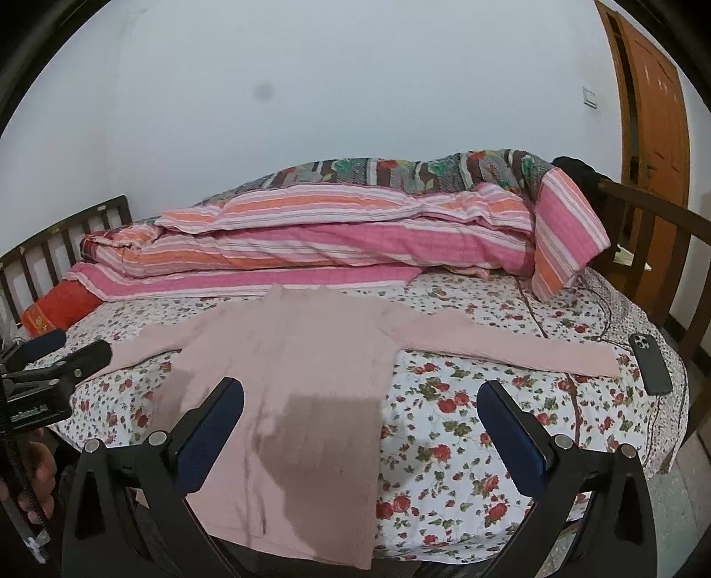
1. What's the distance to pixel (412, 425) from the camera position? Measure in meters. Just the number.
0.289
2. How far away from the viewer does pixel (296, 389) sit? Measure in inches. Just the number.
13.4
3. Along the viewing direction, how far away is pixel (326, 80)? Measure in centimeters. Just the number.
65.3
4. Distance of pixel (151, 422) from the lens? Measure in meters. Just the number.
0.286
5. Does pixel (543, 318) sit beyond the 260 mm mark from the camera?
yes
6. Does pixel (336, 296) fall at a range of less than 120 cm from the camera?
yes
